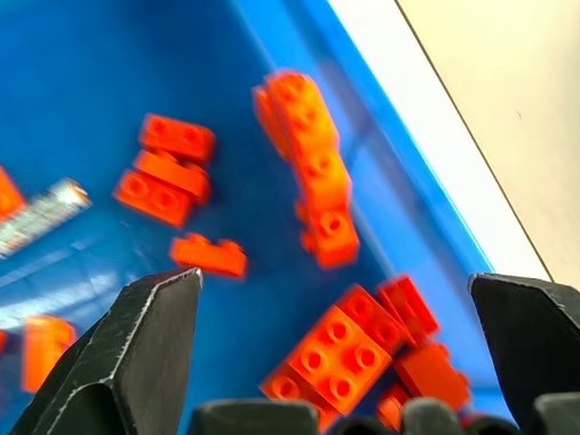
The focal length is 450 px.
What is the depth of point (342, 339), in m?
0.18
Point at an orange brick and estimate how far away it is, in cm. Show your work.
Location: (140, 191)
Edges: (119, 183), (189, 213)
Size in the image = √((189 − 119)² + (213 − 183)²) = 76 px
Physical size ≈ 3.2 cm
Depth = focal length × physical size / size in the image = 450 × 3.2 / 76 = 18.9 cm
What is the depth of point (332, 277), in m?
0.21
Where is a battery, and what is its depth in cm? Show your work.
Location: (65, 199)
Edges: (25, 208), (42, 235)
Size in the image = √((42 − 25)² + (235 − 208)²) = 32 px
Physical size ≈ 1.3 cm
Depth = focal length × physical size / size in the image = 450 × 1.3 / 32 = 18.3 cm
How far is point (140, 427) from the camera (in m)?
0.07
